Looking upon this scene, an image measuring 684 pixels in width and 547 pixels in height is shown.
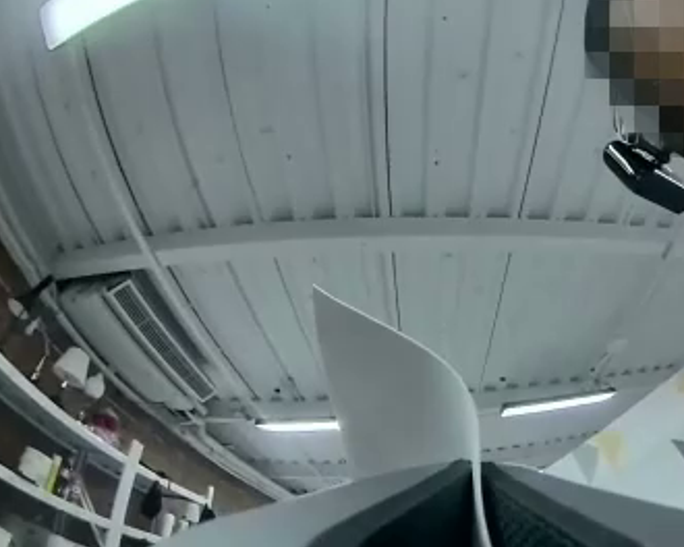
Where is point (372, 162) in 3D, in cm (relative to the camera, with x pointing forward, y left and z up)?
(163.8, -13.5, 57.8)

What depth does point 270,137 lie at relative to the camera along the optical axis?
163.5 cm

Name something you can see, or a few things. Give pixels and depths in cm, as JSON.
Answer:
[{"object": "white ribbed ceiling", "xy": [423, 36], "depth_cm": 113.5}]

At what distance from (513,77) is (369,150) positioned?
76.3 centimetres

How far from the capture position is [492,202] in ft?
5.44

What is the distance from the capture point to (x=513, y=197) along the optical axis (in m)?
1.60

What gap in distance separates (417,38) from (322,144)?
0.68 m

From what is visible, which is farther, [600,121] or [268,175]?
[268,175]

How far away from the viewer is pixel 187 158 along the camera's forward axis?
179.4cm

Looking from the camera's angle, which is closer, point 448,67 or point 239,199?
point 448,67

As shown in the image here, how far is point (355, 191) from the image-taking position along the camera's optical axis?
1797mm

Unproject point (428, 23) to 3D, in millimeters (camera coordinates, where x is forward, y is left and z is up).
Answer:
(1093, -261, 1022)

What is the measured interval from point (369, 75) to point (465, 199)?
32.72 inches

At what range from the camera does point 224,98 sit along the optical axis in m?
1.50

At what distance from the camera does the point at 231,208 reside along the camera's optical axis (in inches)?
79.79

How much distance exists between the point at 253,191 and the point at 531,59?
1577mm

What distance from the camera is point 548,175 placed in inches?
56.47
